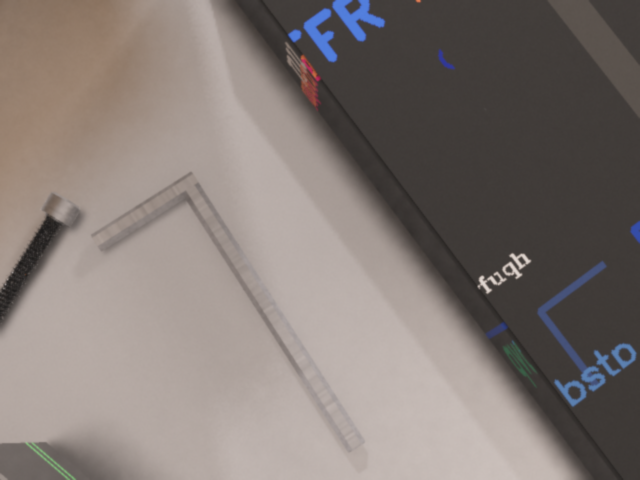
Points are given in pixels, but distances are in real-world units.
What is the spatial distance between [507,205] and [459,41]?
44mm

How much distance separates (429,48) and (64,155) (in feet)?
0.349

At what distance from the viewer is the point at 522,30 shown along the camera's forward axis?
0.361 meters

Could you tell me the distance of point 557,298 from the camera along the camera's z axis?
0.352 meters

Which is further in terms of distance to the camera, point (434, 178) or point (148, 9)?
point (148, 9)

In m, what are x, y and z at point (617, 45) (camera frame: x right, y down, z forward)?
(0.075, -0.049, 0.361)

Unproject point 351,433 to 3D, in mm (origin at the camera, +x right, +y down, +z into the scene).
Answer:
(8, 51, 378)

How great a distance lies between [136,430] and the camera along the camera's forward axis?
15.08 inches

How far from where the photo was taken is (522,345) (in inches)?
13.81

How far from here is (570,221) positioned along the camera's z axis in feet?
1.164

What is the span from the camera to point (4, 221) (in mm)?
391

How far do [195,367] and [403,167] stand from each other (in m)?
0.081

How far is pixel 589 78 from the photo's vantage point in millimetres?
360

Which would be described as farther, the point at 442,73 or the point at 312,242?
the point at 312,242

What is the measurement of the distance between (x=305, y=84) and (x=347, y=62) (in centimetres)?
2.5

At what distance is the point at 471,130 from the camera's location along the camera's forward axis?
358 mm
